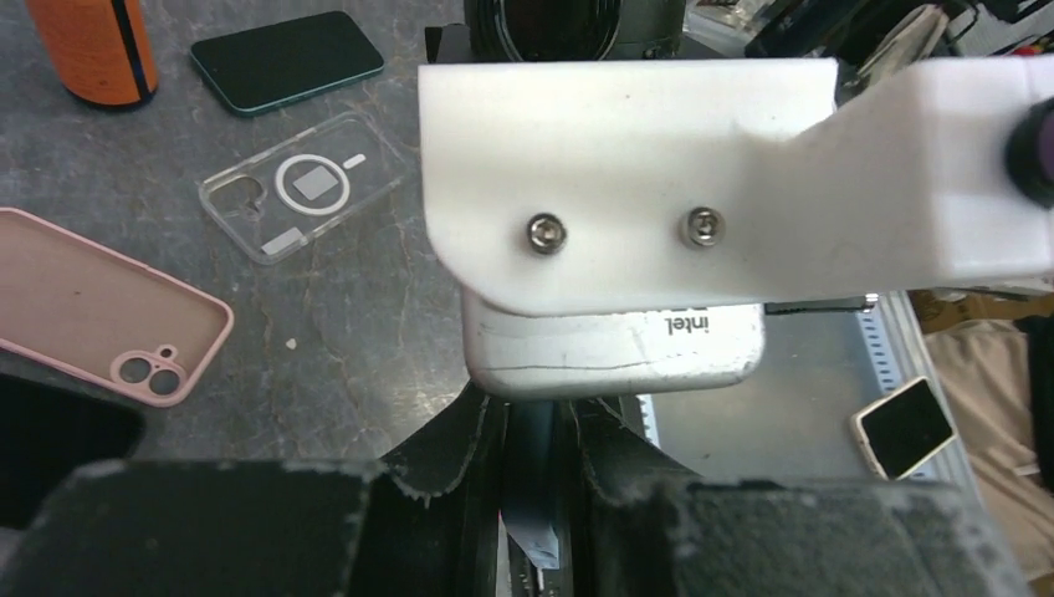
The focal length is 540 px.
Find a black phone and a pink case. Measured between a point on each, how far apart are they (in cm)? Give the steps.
Black phone: at (67, 429), depth ≈ 30.2 cm
Pink case: at (103, 317), depth ≈ 33.2 cm
Offset across the image ≈ 6.3 cm
Depth offset = 33.2 - 30.2 = 3.0 cm
Straight-line distance = sqrt(offset across the image^2 + depth offset^2) = sqrt(6.3^2 + 3.0^2) = 7.0 cm
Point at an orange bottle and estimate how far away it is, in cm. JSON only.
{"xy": [93, 31], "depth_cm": 32.1}
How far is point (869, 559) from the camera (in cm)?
3.1
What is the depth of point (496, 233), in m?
0.067
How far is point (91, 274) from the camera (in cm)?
33.8
